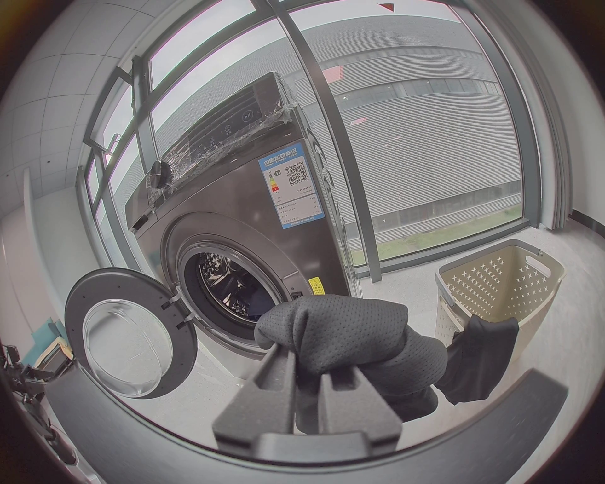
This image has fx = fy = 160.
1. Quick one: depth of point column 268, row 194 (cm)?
I'd say 23.6 cm.
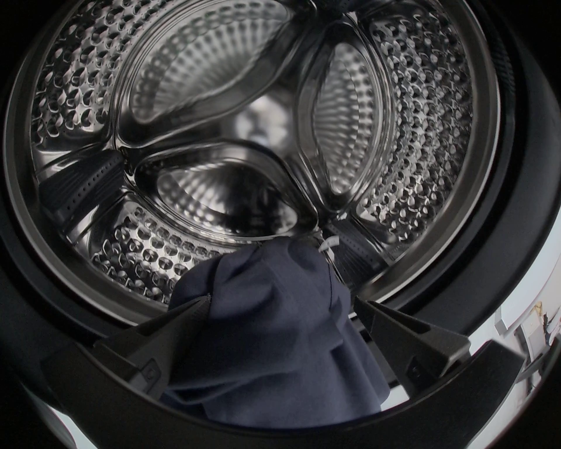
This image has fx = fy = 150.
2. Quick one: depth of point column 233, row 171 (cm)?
I'd say 23.6 cm.
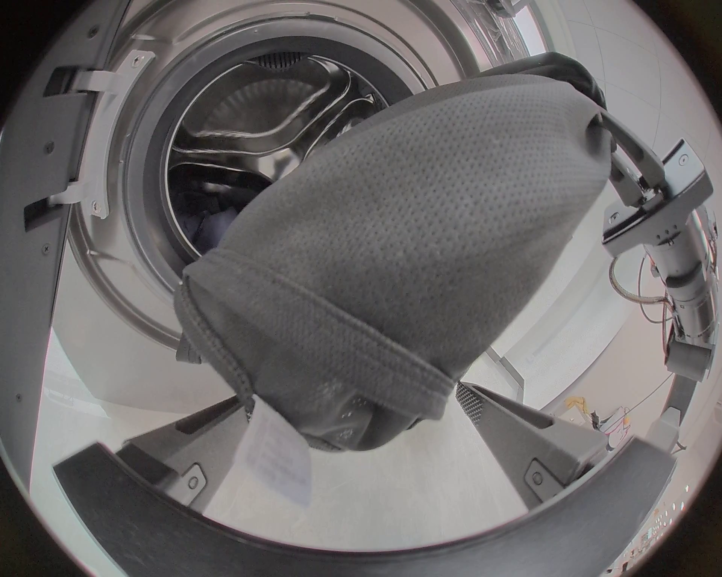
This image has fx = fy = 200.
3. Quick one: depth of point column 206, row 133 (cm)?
I'd say 24.9 cm.
